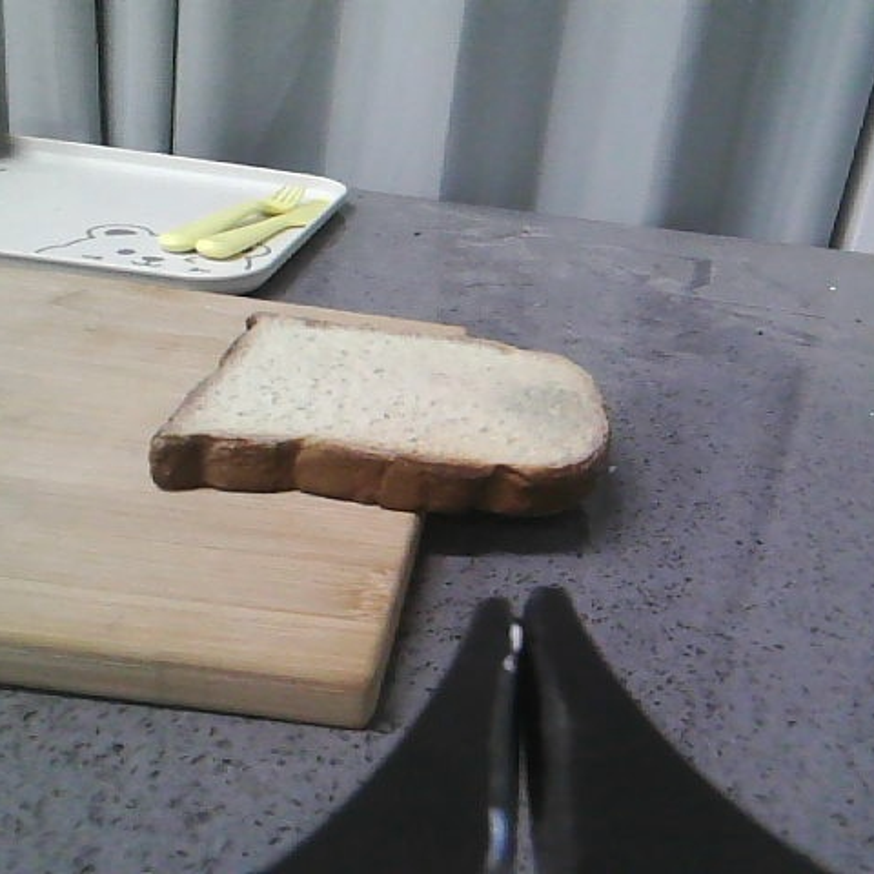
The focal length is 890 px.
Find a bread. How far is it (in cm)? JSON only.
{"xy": [392, 410], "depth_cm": 29.4}
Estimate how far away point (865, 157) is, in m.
0.71
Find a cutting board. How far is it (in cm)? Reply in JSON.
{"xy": [101, 492], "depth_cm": 26.0}
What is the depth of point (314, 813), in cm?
19.1
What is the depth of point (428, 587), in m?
0.27
